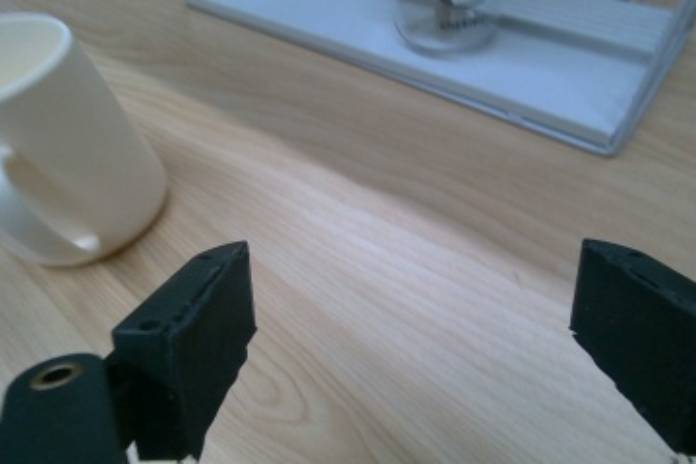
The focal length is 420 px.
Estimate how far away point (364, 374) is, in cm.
17.3
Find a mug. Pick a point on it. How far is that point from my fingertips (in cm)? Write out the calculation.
Where the fingertips would meet: at (409, 256), depth ≈ 11.2 cm
Mug: at (68, 176), depth ≈ 17.9 cm
Ahead = object depth − fingertip depth = 17.9 − 11.2 = 6.7 cm
Right of the fingertips ≈ -14.1 cm
Down from the fingertips ≈ -3.0 cm
Straight-line distance = √(ahead² + right² + down²) = √(6.7² + (-14.1)² + (-3.0)²) = 15.9 cm
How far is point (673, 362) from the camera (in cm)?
6.5
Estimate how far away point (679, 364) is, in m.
0.064
